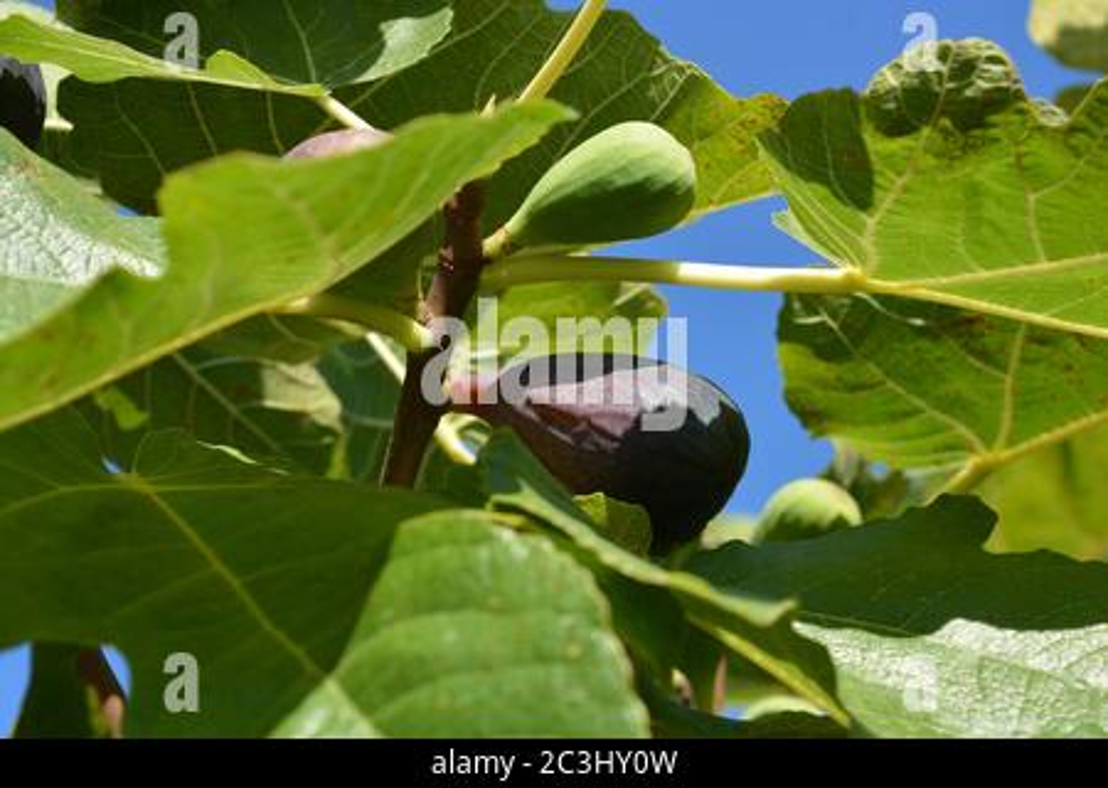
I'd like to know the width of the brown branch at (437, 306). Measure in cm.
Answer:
0.8 cm
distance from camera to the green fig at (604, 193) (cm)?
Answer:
55.8 cm
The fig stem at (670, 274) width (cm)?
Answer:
0.4 cm
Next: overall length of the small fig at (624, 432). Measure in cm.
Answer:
6.2 cm
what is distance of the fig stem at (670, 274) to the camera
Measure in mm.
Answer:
593 mm
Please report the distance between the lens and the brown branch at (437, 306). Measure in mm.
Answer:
573 mm
